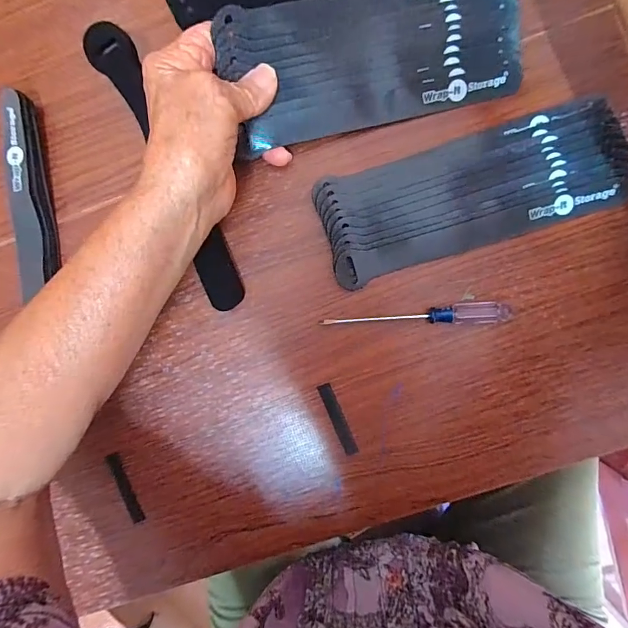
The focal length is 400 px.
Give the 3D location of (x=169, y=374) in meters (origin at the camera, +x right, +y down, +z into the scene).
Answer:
(-0.107, 0.045, 0.296)

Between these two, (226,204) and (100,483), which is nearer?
(226,204)

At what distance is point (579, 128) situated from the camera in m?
0.27

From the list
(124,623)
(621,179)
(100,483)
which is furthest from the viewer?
(124,623)

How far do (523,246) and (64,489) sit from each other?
382 mm

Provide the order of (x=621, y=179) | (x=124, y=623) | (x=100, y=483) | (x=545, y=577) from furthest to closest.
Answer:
(x=124, y=623) → (x=545, y=577) → (x=100, y=483) → (x=621, y=179)

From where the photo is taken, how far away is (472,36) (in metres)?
0.27

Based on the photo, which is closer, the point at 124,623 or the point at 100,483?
the point at 100,483

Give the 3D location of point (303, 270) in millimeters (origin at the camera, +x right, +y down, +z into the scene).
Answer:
(-8, -31, 290)

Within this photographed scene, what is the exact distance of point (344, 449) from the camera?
11.39 inches

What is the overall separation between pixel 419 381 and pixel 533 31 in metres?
0.25

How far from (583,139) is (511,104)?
52 mm

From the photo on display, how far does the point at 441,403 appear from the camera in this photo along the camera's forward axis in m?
0.29

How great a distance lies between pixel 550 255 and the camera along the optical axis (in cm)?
27.8

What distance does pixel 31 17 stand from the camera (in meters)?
0.30

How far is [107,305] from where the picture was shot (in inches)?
8.29

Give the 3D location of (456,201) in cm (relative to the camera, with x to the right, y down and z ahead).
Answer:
(9.8, -7.7, 27.5)

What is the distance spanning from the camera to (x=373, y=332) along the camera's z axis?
0.29 m

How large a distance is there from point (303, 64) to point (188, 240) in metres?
0.14

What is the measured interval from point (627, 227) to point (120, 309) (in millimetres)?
327

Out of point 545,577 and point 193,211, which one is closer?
point 193,211

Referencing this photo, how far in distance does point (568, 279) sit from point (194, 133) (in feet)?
0.85

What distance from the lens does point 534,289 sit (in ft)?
0.92
